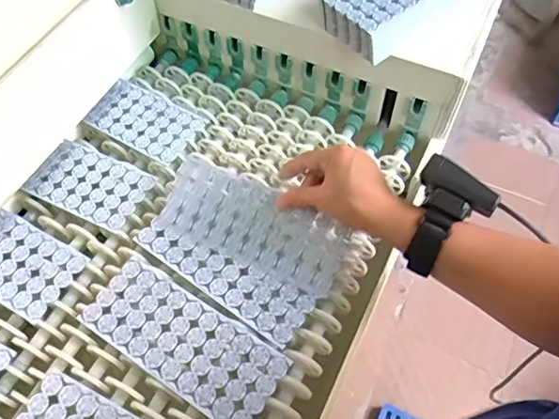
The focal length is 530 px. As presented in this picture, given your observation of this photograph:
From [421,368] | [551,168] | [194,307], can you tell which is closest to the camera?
[194,307]

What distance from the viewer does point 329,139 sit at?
2.185ft

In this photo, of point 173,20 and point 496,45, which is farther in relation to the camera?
point 496,45

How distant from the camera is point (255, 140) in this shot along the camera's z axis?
662 millimetres

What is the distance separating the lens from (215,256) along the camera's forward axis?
552mm

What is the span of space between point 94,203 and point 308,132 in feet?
0.889

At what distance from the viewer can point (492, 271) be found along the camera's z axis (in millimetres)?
443

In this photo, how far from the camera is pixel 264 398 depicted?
0.475m

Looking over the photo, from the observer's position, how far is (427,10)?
591mm

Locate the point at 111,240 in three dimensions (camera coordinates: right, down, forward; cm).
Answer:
(-18.8, 3.5, 58.5)

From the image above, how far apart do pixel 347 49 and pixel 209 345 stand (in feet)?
1.195

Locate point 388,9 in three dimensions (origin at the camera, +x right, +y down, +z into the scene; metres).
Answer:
(0.120, -0.221, 0.583)

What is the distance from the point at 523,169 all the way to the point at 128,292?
1.658 m

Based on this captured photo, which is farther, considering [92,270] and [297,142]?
[297,142]

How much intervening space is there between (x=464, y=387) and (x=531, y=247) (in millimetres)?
1071

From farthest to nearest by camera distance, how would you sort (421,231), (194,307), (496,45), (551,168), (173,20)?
(496,45)
(551,168)
(173,20)
(194,307)
(421,231)

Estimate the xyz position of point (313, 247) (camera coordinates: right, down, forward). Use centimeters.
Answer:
(3.6, 4.1, 56.4)

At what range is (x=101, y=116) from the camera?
0.667 metres

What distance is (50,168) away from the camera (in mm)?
623

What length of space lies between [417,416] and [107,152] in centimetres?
107.9

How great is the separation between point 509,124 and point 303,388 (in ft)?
5.311

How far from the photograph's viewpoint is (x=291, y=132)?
67.7 centimetres

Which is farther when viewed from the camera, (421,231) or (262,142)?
(262,142)
